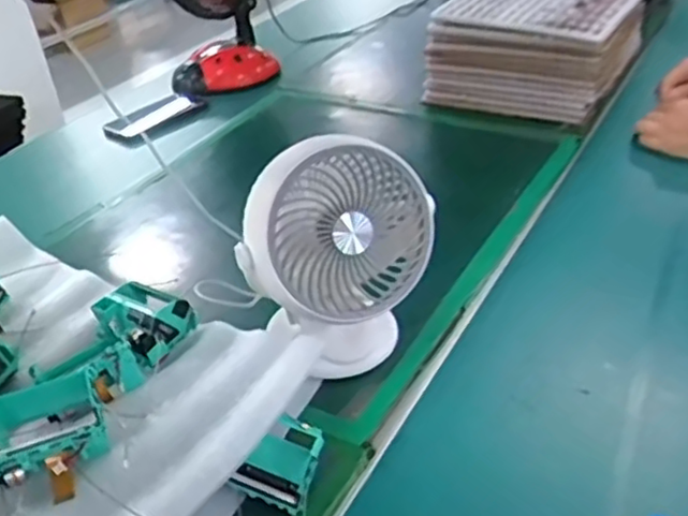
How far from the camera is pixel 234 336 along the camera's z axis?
540 millimetres

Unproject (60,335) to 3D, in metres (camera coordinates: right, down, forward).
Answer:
(-0.237, 0.065, 0.596)

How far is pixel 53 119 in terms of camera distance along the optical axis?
178.9 centimetres

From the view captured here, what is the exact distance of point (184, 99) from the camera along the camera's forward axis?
1.30 metres

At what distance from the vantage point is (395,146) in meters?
1.13

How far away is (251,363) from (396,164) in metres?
0.18

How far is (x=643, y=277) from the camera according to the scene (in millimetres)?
1047

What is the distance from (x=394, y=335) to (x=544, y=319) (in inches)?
23.44

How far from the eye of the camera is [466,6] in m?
1.07

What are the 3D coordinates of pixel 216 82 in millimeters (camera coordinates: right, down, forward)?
(-231, -319, 1295)

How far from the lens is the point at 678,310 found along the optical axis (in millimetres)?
1068

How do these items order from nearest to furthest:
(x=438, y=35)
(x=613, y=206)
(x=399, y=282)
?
(x=399, y=282), (x=613, y=206), (x=438, y=35)

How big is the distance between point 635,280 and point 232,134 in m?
0.65

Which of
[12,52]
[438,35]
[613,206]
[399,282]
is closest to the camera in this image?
[399,282]

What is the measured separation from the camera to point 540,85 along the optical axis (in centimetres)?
106.4

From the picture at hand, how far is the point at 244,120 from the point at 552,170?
0.48 m

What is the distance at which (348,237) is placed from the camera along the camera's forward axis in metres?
0.53

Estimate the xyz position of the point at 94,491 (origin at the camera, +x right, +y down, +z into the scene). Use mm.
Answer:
(-146, 138, 420)

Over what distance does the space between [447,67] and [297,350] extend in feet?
2.38

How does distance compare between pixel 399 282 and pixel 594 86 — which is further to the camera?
pixel 594 86

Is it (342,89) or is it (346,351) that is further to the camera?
(342,89)

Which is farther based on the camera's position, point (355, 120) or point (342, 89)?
point (342, 89)

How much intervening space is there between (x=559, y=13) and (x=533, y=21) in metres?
0.05
